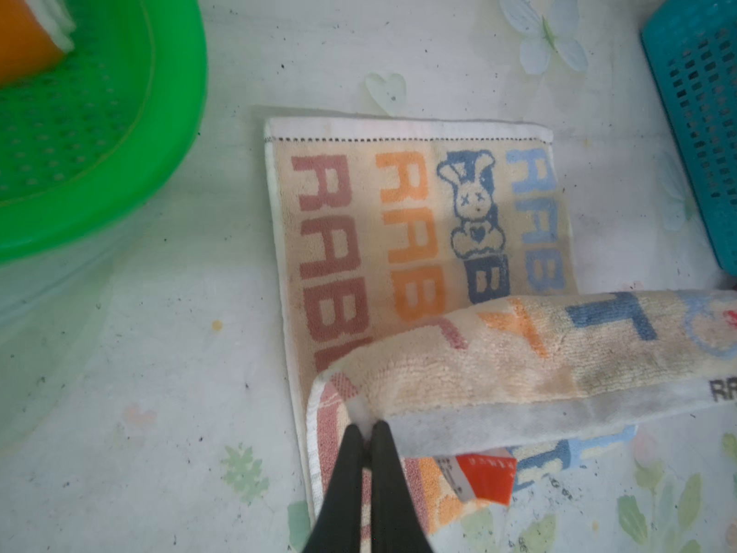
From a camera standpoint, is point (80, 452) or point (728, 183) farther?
point (728, 183)

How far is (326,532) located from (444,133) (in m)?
0.251

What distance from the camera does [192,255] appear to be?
0.607 ft

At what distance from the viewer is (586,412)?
13.5 centimetres

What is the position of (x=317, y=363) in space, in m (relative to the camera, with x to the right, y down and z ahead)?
(-0.034, 0.053, 0.205)

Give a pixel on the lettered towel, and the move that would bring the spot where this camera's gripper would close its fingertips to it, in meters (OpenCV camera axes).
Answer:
(414, 215), offset (0.036, -0.091, 0.138)

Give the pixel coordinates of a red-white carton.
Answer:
(482, 473)

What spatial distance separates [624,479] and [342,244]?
12.82 inches

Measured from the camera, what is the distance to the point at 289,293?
0.662 feet

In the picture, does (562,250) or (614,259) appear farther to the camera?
(614,259)

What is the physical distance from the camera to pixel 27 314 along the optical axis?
0.160 m

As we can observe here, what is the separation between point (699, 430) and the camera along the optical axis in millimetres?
328

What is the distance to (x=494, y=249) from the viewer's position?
0.256m

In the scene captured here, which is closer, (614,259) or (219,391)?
(219,391)

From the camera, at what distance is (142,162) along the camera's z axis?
0.097 meters

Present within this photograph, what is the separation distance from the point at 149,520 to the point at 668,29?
0.568 m

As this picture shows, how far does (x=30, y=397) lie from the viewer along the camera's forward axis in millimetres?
159

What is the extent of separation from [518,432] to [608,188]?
0.291 meters

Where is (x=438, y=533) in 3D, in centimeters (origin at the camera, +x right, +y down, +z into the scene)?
(5.0, 17.1, 22.7)
